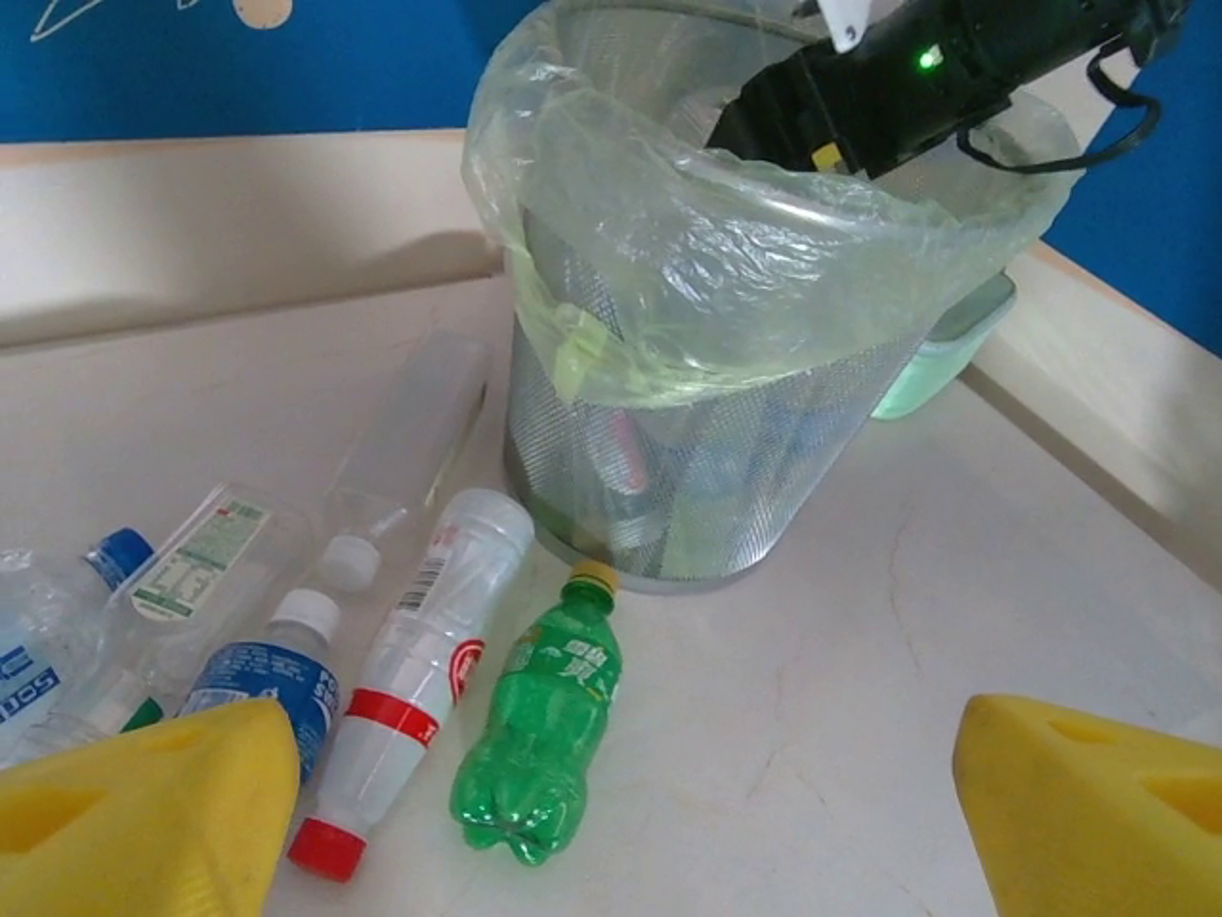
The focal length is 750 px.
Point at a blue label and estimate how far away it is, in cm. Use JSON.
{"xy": [243, 669], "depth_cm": 33.1}
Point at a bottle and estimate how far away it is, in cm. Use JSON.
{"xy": [520, 784], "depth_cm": 33.5}
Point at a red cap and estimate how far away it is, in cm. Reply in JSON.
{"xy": [325, 849], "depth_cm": 32.0}
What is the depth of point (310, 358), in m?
0.571
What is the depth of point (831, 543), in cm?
55.6
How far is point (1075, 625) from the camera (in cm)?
55.4
